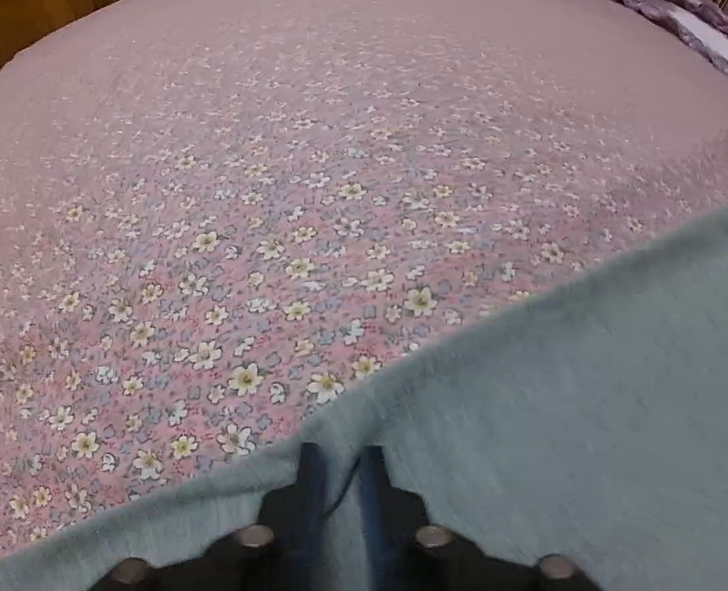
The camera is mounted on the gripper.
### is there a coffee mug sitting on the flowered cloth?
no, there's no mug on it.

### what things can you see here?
a pink floral cloth, a grey-green fabric item, the dark gripper fingers, and a bit of purple and white fabric in the top right corner.

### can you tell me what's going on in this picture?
a dark two-fingered gripper is at the edge of a plain grey-green piece of fabric lying on a pink cloth printed with small white and yellow flowers.

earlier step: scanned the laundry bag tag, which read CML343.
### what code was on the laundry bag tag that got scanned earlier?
the tag read CML343.

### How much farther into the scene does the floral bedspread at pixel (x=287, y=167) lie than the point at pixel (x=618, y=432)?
Around 8.2 cm.

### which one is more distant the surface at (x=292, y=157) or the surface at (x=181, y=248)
The surface at (x=292, y=157).

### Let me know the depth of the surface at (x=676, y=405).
Around 13.1 cm.

